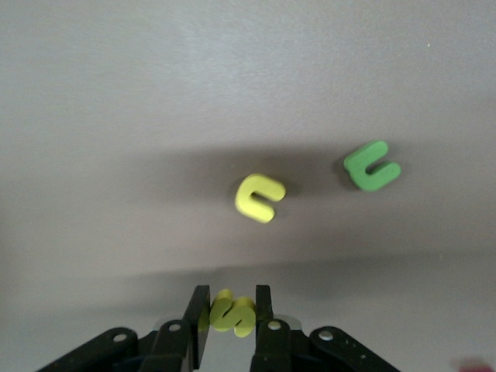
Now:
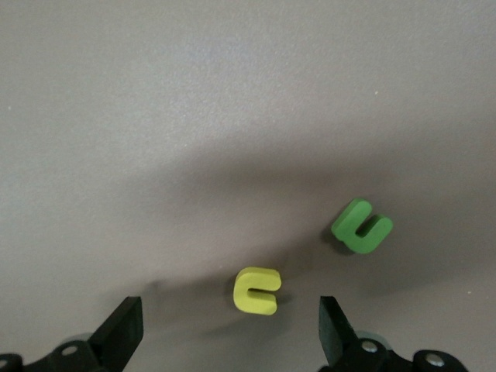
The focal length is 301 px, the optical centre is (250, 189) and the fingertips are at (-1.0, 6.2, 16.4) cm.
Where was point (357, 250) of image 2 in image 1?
[361, 186]
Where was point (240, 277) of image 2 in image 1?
[248, 179]
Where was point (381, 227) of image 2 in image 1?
[389, 171]
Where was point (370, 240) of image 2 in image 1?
[376, 180]
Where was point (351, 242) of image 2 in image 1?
[358, 177]
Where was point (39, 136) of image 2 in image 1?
out of view
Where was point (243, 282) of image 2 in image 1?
[249, 185]
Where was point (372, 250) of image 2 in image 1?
[375, 190]
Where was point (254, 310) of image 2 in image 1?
[252, 213]
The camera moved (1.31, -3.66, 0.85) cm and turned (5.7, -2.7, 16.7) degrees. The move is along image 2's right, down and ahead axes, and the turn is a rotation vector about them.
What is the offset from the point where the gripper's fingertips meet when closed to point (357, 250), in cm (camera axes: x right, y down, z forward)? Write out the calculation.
Match in image 1: (361, 186)
Lens distortion: small
With the camera's turn undone = (361, 186) rotated by (-5.7, 2.7, -16.7) degrees = (376, 181)
Shift in y = 181 − 250 = -69 px
Pixels from centre = 181 − 189 = -8 px
Depth = (focal length × move down − pixels from centre × move ahead) / shift = (301 × (-3.66) − (-8) × 0.85) / (-69) = (-1101.66 − (-6.8)) / (-69) = -1094.86 / (-69) = 15.9 cm
Right of the camera = (x − centre x) × depth / focal length = (357 − 250) × 15.9 / 301 = 5.7 cm
Down from the camera = (y − centre y) × depth / focal length = (250 − 189) × 15.9 / 301 = 3.2 cm
From the fingertips = (right, down, depth) − fingertips = (5.7, 3.2, 15.9) − (-1.0, 6.2, 16.4) = (6.7, -3.0, -0.5) cm
Between the fingers? no
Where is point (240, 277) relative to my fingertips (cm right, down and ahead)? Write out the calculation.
Match in image 1: (248, 179)
Lens distortion: small
With the camera's turn undone = (248, 179) rotated by (-5.7, 2.7, -16.7) degrees = (264, 208)
Shift in y = 208 − 277 = -69 px
Pixels from centre = 208 − 189 = 19 px
Depth = (focal length × move down − pixels from centre × move ahead) / shift = (301 × (-3.66) − 19 × 0.85) / (-69) = (-1101.66 − 16.15) / (-69) = -1117.81 / (-69) = 16.2 cm
Right of the camera = (x − centre x) × depth / focal length = (240 − 250) × 16.2 / 301 = -0.5 cm
Down from the camera = (y − centre y) × depth / focal length = (277 − 189) × 16.2 / 301 = 4.7 cm
From the fingertips = (right, down, depth) − fingertips = (-0.5, 4.7, 16.2) − (-1.0, 6.2, 16.4) = (0.5, -1.5, -0.2) cm
Between the fingers? maybe
